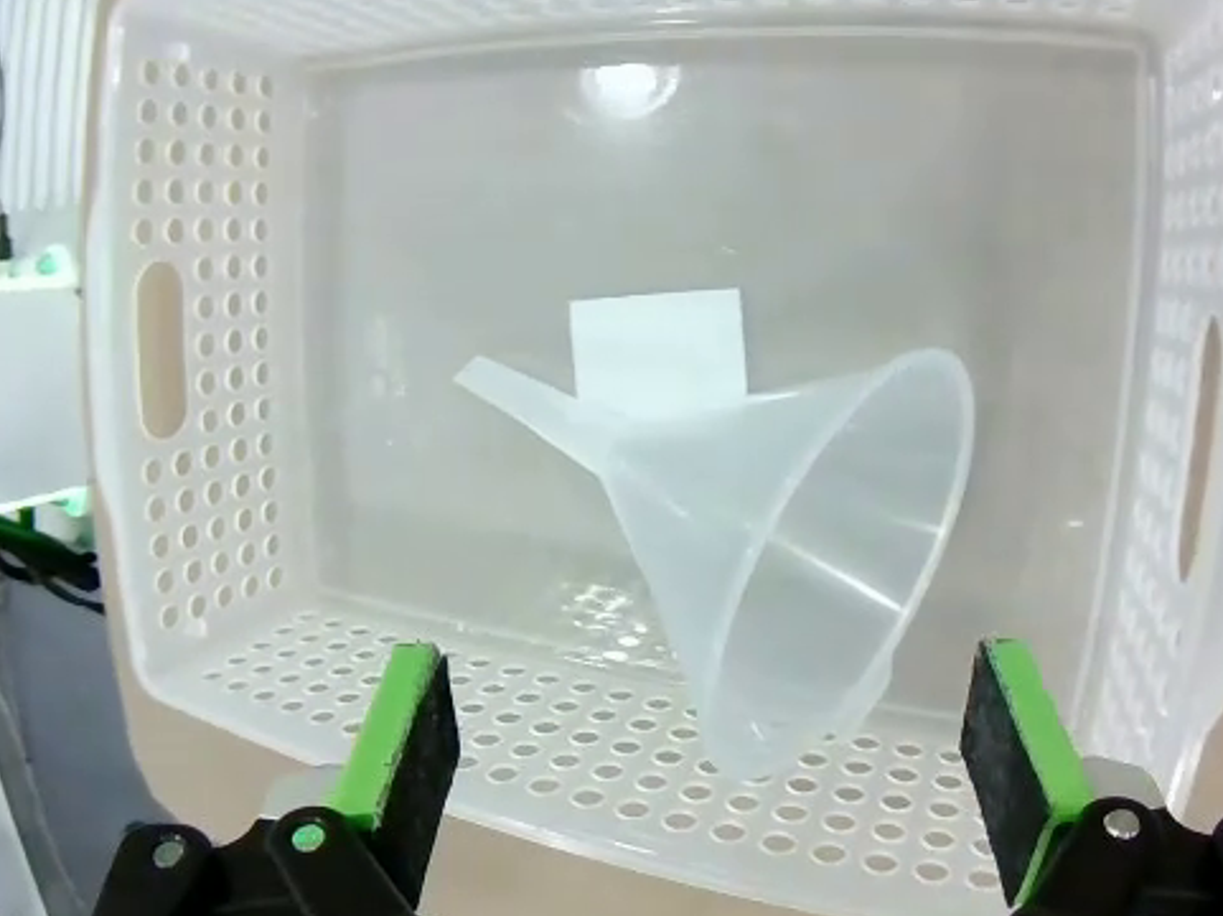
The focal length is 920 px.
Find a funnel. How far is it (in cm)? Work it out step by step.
Position in the image: (786, 517)
Opposite edges: (714, 410), (722, 769)
Apparent span = sqrt((722 - 714)^2 + (769 - 410)^2) = 359 px
Actual span: about 9.7 cm
Distance from the camera = focal length * actual span / apparent span = 920 * 9.7 / 359 = 24.9 cm
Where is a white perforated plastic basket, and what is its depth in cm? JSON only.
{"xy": [957, 105], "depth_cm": 21.6}
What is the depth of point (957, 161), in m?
0.219
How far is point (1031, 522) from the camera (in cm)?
22.7
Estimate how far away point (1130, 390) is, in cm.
21.3
